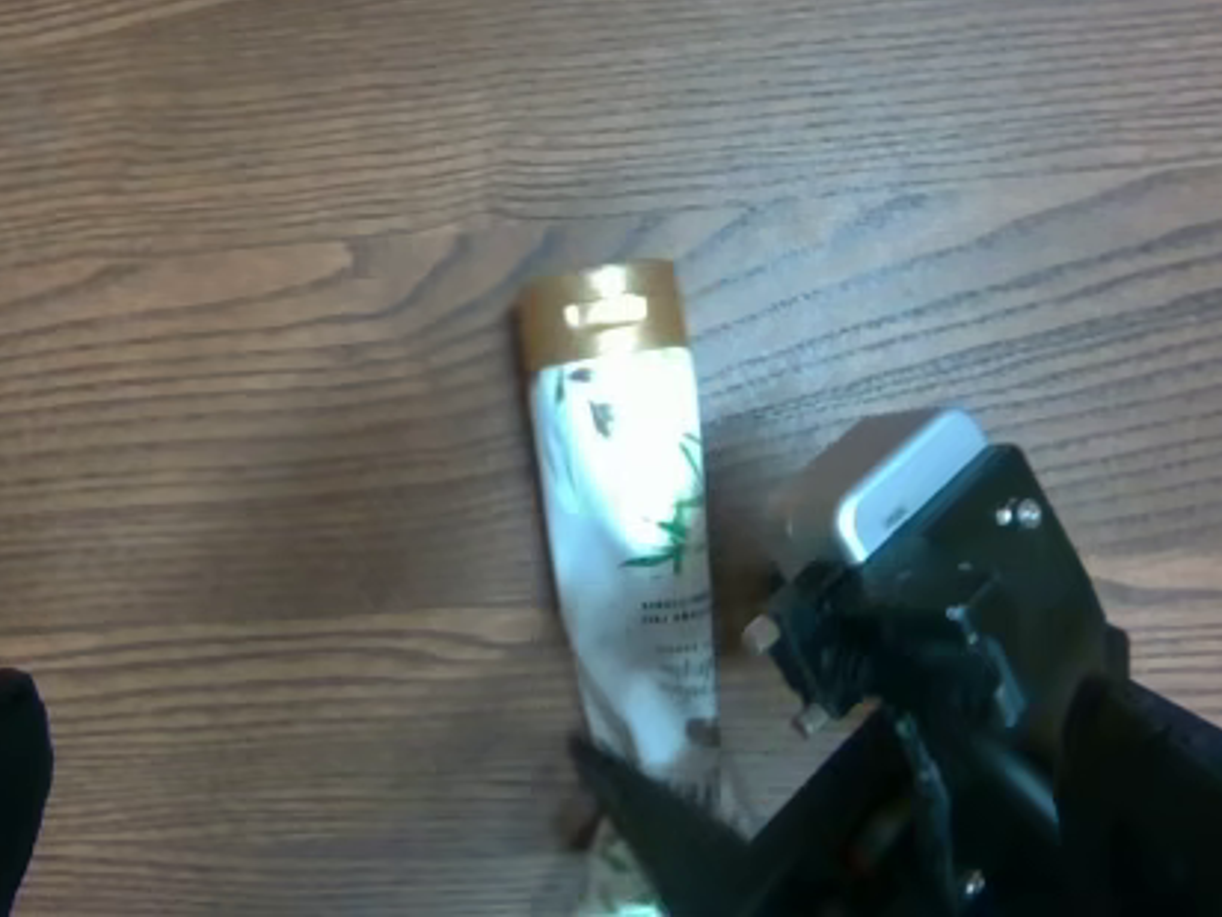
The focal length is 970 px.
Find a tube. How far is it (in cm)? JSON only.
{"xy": [600, 319], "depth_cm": 27.1}
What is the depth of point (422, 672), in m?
0.312
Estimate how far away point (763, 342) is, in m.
0.311
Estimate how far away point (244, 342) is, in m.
0.322
